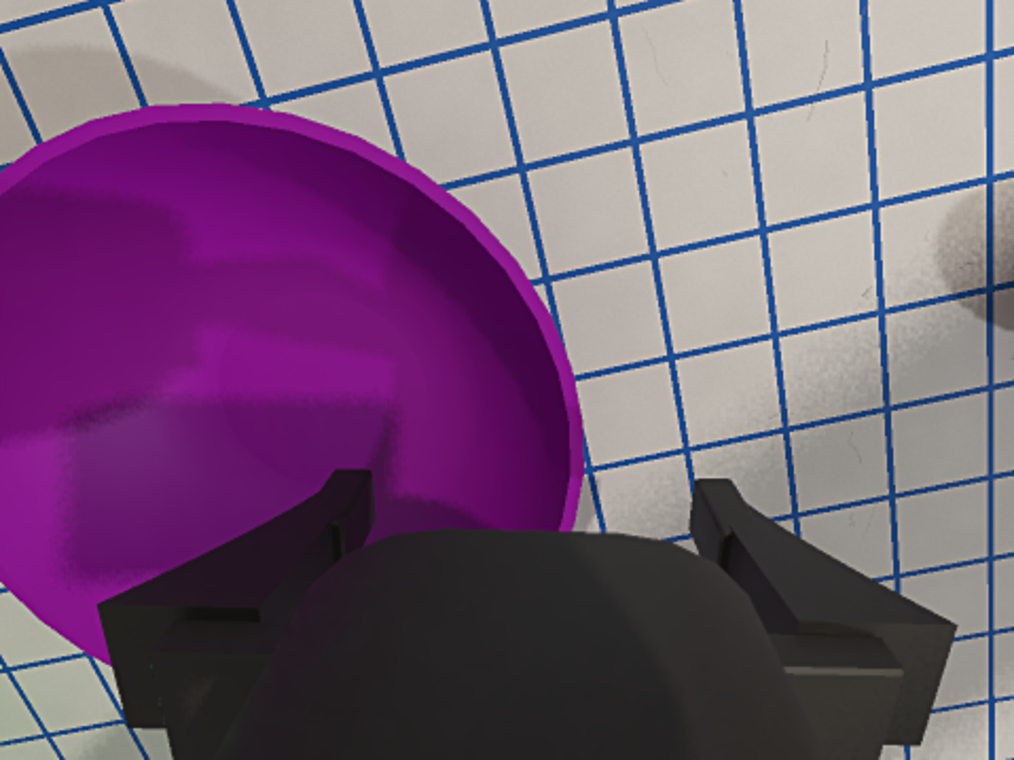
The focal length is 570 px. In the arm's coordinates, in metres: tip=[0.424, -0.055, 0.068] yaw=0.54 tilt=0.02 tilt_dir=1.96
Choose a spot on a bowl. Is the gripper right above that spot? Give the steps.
Bowl: pixel (255, 352)
Going straight down, the gripper lands at: (534, 443)
Offset right in the picture ≈ -0.079 m
Offset up in the picture ≈ 0.015 m
Picture right, in the arm's axes = (cos(yaw), sin(yaw)) = (cos(0.54), sin(0.54)) = (0.858, 0.514)
Picture up, in the arm's axes = (-sin(yaw), cos(yaw)) = (-0.514, 0.858)
Move = offset right · picture right + offset up · picture up = -0.079 · (0.858, 0.514) + 0.015 · (-0.514, 0.858) = (-0.075, -0.028) m
Target = tip + move = (0.424, -0.055) + (-0.075, -0.028) = (0.349, -0.083) m
Distance to move = √((-0.075)² + (-0.028)²) = 0.080 m
Lined up (within 0.02 m)? 0.080 ≥ 0.02, so no
